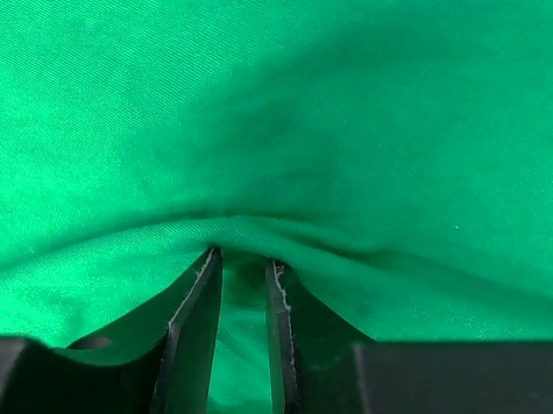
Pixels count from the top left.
The depth of the spot at pixel x=137, y=41 is 5 inches.
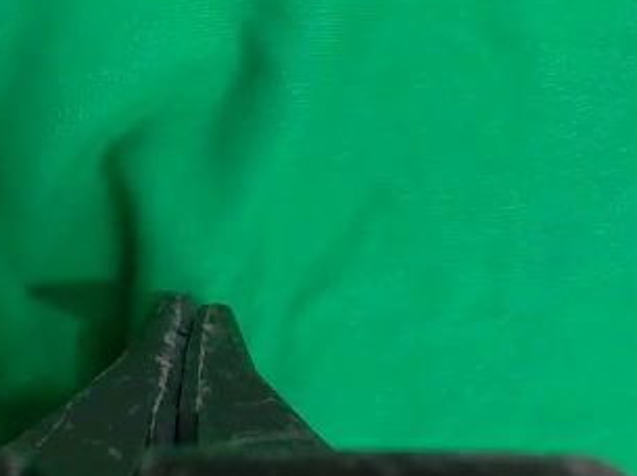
The depth of the spot at pixel x=251, y=92 is 6 inches.
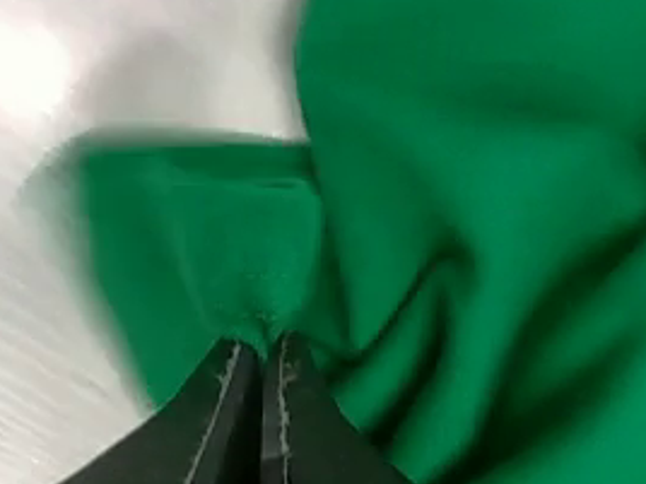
The depth of the spot at pixel x=186, y=34 is 8 inches.
